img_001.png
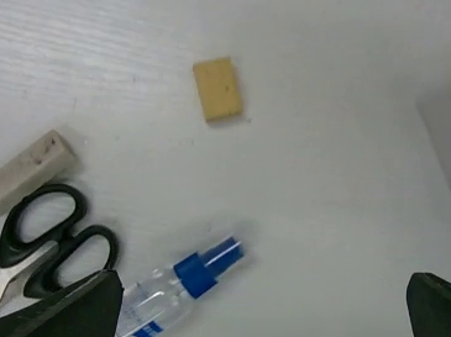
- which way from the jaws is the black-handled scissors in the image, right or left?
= left
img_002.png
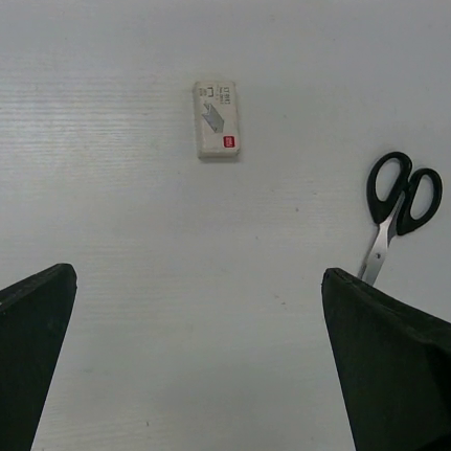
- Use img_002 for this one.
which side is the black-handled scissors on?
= right
